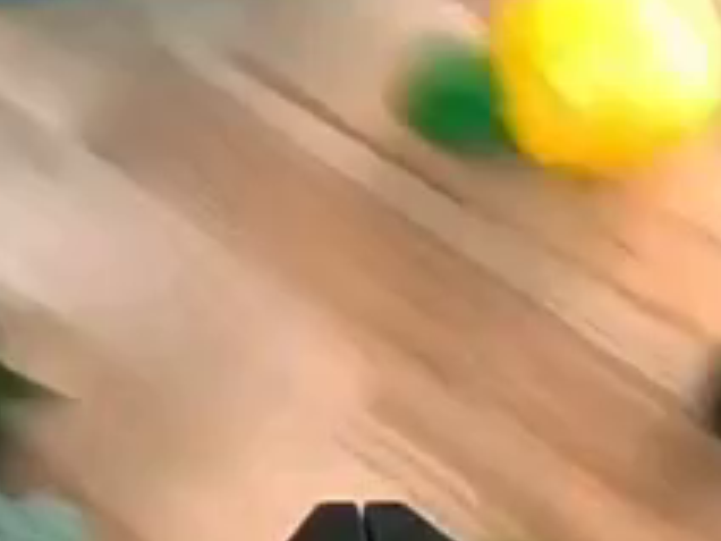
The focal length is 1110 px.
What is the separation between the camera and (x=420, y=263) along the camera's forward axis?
0.298 m

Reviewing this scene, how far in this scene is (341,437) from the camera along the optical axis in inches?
11.45

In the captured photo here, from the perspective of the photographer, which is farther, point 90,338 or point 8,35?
point 8,35

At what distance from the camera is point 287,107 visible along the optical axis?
1.050ft

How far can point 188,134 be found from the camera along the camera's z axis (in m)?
0.323

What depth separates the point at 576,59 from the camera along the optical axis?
25.7 cm

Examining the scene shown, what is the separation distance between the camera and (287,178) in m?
0.314

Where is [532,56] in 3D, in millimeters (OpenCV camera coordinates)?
(39, -49, 263)

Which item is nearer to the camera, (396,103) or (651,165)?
(651,165)

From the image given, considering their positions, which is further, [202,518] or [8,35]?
[8,35]

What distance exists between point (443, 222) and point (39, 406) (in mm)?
125

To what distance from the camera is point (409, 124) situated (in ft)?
1.017

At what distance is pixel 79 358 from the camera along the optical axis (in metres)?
0.310

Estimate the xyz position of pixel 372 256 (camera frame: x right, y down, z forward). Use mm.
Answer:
(3, -3, 301)

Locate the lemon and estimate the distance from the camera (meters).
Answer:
[613,49], 0.254 meters

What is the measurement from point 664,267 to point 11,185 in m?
0.187

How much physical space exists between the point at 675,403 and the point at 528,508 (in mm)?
44

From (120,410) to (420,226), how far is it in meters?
0.097
